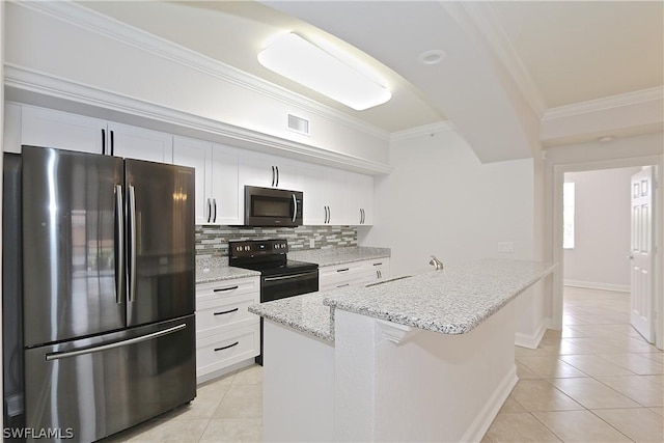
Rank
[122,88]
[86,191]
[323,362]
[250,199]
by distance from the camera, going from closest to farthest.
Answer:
[323,362] → [86,191] → [122,88] → [250,199]

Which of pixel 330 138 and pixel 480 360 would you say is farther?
pixel 330 138

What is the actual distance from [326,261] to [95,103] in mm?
2585

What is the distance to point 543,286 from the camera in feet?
13.1

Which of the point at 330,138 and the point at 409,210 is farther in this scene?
the point at 409,210

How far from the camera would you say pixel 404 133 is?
4395 mm

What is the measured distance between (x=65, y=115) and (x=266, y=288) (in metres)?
1.96

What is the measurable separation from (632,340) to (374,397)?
4.27m

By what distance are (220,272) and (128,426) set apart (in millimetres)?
1259

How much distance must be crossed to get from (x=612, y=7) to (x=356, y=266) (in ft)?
10.4

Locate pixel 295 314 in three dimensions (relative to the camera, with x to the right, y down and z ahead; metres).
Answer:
(-0.17, 0.43, 1.43)

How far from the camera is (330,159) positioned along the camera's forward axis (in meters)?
3.67

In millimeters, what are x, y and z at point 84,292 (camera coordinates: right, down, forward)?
(-1403, 400, 1776)

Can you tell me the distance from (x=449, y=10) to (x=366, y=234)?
350cm

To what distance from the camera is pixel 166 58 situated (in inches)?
92.1

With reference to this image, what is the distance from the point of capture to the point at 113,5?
1.93 m

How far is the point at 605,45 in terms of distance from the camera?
2.26 meters

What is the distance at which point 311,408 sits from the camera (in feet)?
4.47

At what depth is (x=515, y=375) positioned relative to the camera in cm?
269

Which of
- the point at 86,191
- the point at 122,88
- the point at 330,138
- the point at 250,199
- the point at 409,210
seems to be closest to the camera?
the point at 86,191

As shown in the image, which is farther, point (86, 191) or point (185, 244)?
point (185, 244)

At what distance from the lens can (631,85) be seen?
292cm

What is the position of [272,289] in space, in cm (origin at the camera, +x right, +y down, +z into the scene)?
(-57, 66, 300)
